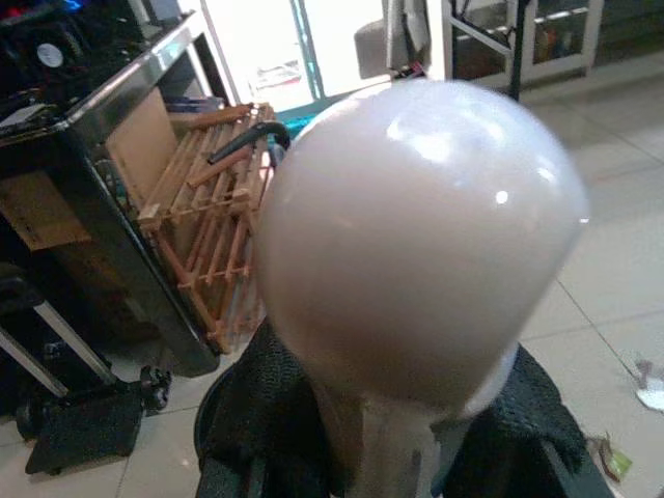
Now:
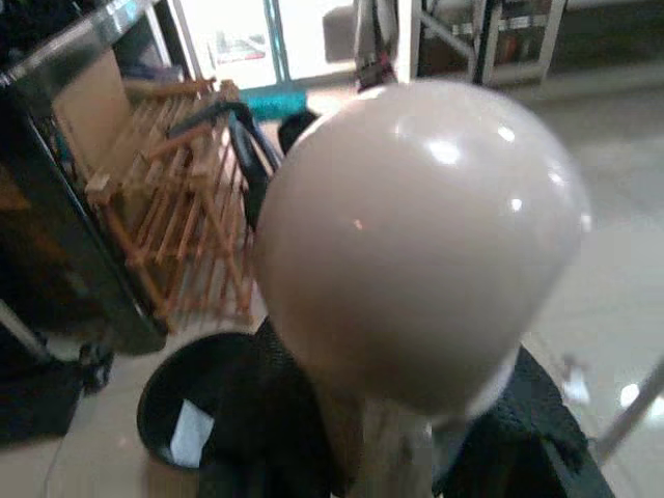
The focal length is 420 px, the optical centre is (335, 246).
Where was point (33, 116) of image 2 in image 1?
[90, 156]
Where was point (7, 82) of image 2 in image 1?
[66, 126]
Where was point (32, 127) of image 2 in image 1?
[89, 165]
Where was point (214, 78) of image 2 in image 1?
[252, 104]
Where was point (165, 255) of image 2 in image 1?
[214, 277]
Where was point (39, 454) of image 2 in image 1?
[109, 473]
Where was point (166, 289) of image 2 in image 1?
[217, 311]
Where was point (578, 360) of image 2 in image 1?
[656, 367]
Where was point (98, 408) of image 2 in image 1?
[159, 427]
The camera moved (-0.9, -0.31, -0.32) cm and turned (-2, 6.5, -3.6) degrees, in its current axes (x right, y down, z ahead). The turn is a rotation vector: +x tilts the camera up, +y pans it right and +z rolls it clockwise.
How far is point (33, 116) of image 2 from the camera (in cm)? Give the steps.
Same point in image 1: (90, 156)
Lens distortion: small
Without the rotation = (90, 156) rotated by (2, -6.5, 3.6) degrees = (26, 115)
Parallax in x = 26 - 33 = -7 px, too small to triangulate
Depth by eye ≈ 66.8 cm
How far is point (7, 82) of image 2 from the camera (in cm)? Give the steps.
Same point in image 1: (66, 126)
Lens distortion: small
Without the rotation = (66, 126) rotated by (2, -6.5, 3.6) degrees = (-1, 79)
Parallax in x = -1 - 7 = -8 px, too small to triangulate
Depth by eye ≈ 62.4 cm
